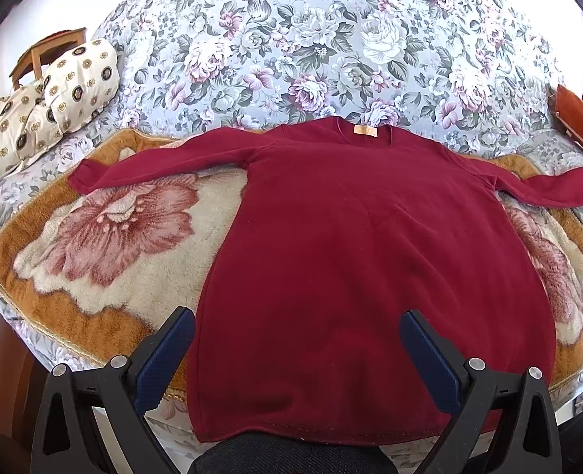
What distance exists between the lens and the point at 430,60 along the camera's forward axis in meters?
0.365

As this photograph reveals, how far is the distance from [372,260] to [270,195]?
13.3 cm

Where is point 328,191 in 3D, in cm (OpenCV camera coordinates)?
(4.0, -5.0, 26.7)

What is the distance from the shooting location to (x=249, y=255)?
0.207m

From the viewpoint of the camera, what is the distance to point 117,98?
44.4 centimetres

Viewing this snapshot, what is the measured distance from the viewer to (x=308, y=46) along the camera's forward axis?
39.4 centimetres

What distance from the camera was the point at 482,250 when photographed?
7.93 inches

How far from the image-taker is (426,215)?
23.7cm

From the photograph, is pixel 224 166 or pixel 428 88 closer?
pixel 224 166

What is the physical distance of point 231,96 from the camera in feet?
1.460

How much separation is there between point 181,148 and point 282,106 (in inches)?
8.38

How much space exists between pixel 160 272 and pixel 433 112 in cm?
54.7

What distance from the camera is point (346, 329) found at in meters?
0.156

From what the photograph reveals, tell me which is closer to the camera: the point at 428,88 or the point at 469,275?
the point at 469,275

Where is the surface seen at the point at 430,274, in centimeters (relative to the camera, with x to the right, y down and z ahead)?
(11.5, 3.0, 17.9)

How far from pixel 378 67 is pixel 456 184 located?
0.965ft

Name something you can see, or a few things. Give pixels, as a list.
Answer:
- cream spotted pillows (53, 99)

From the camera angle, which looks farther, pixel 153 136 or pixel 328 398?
pixel 153 136
